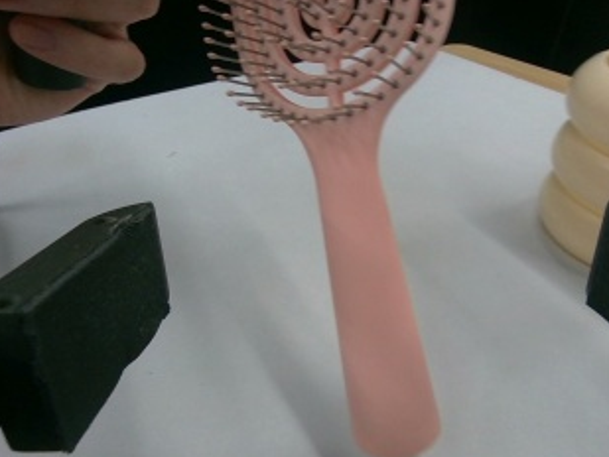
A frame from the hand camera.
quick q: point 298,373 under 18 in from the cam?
Yes
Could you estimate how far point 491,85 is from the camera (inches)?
Maybe 17.4 in.
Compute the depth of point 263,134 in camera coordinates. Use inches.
15.4 in.
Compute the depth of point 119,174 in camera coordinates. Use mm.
Roughly 355 mm.
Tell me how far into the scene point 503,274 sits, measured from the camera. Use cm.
Maybe 22.6 cm.
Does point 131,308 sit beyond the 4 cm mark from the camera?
Yes
